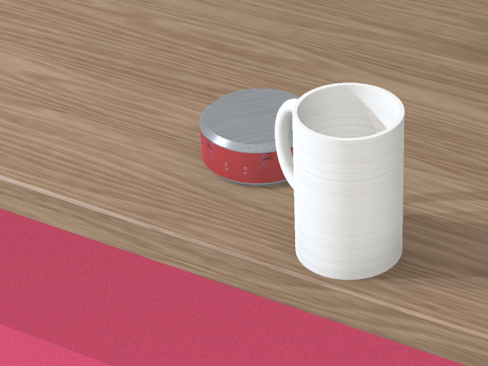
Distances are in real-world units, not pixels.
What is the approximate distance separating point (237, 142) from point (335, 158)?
0.145 m

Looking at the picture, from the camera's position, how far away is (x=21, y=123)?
1.398 m

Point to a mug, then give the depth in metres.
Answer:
(345, 178), 1.175 metres

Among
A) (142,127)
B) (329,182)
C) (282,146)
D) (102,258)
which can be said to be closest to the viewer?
(329,182)

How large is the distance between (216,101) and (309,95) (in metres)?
0.151

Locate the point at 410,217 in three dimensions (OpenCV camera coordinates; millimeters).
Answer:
(114, 24, 1276)

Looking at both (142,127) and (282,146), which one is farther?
(142,127)

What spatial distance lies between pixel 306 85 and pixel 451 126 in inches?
4.89

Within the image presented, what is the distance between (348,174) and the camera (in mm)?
1173

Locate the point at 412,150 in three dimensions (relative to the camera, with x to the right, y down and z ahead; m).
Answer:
(0.122, -0.023, 1.347)

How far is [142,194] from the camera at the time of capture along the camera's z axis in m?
1.311

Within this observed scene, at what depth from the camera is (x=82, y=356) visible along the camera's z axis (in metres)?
2.509

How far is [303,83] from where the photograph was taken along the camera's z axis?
1.433 m

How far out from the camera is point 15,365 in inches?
98.34

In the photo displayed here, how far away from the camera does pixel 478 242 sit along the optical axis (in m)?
1.248

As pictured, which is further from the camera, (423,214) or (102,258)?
(102,258)

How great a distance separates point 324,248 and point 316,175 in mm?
55

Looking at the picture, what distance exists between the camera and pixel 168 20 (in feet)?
5.009
